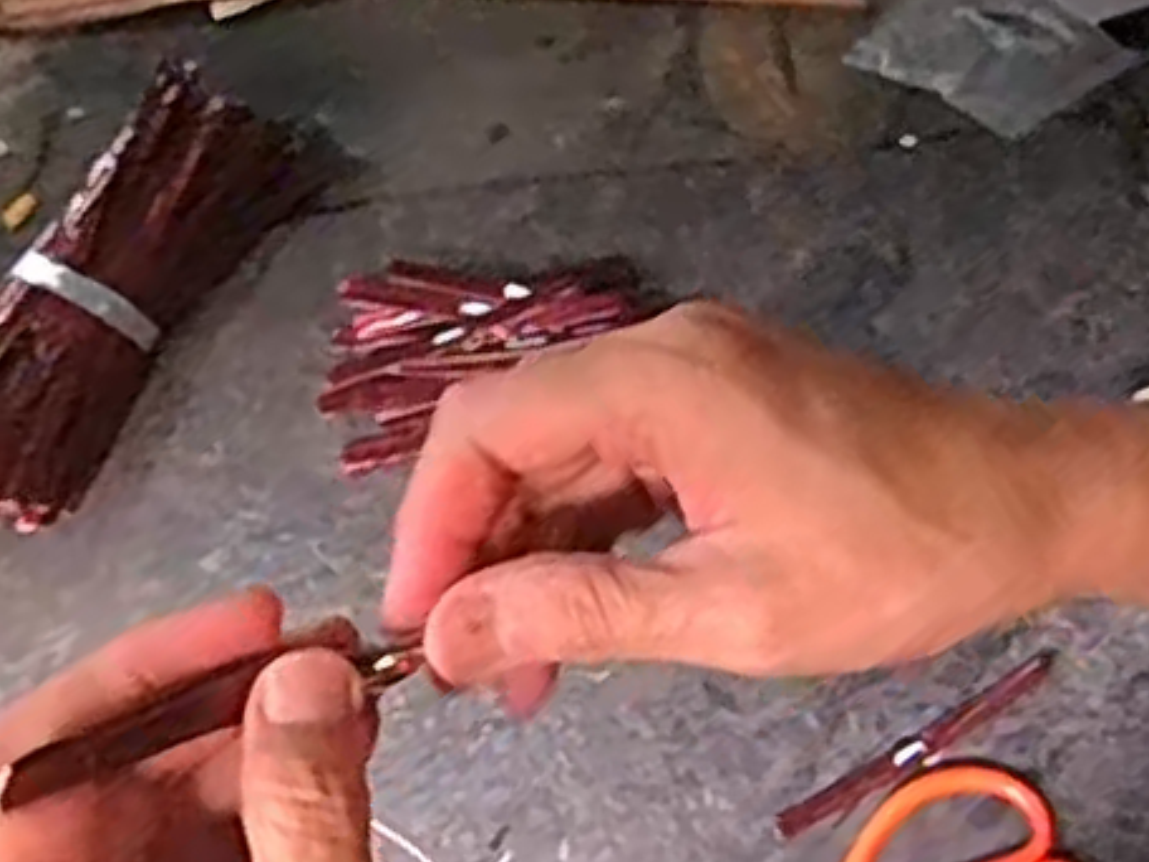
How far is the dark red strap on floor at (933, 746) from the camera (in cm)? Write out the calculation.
Edge pixels: (779, 835), (1054, 665)
Real span: about 15.2 cm
Apparent span = sqrt((1054 - 779)^2 + (835 - 665)^2) = 323 px
Focal length: about 1440 px
Distance = focal length * real span / apparent span = 1440 * 15.2 / 323 = 67.8 cm
